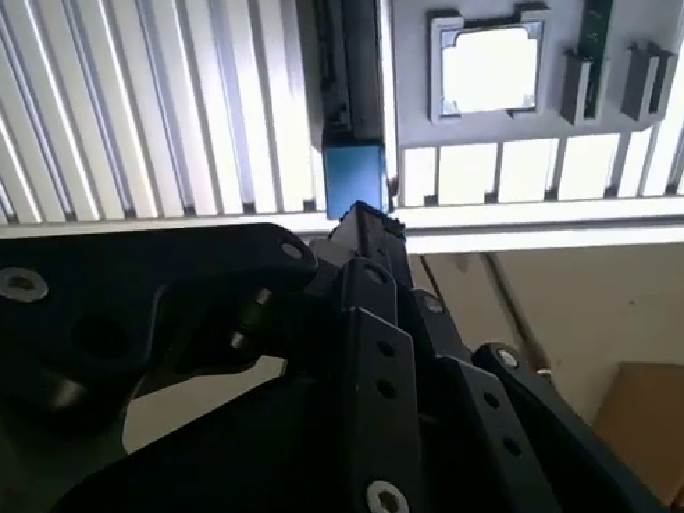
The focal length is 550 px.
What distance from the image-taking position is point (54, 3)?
11.82 inches

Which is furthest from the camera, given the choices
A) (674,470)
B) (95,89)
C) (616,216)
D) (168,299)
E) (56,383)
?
(674,470)

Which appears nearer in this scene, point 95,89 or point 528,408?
point 528,408

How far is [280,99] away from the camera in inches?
12.90

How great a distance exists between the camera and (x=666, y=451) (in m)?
1.351

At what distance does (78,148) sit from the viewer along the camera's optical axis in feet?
1.147

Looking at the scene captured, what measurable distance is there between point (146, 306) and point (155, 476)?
0.026 metres

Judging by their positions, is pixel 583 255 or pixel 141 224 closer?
pixel 141 224

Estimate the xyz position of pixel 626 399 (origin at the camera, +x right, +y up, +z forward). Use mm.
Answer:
(810, -408, 1546)

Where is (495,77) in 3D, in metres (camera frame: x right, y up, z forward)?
(0.084, 0.098, 0.298)

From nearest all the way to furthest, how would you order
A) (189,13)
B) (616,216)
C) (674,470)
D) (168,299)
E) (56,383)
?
(56,383) < (168,299) < (189,13) < (616,216) < (674,470)

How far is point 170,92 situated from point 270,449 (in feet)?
0.974

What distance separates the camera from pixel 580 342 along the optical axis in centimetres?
150.2

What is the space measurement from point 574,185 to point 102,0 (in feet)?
0.986

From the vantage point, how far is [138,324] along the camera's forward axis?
0.077 m

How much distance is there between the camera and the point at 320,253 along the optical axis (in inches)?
5.21

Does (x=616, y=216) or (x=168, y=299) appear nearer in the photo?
(x=168, y=299)

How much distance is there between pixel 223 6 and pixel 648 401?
1.611m

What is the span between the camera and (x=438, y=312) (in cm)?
12.4

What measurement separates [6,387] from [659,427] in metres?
1.668

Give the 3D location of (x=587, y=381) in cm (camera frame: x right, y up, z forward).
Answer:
(71.2, -36.3, 158.0)

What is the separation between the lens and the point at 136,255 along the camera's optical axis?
0.295 feet

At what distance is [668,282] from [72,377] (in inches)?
62.31
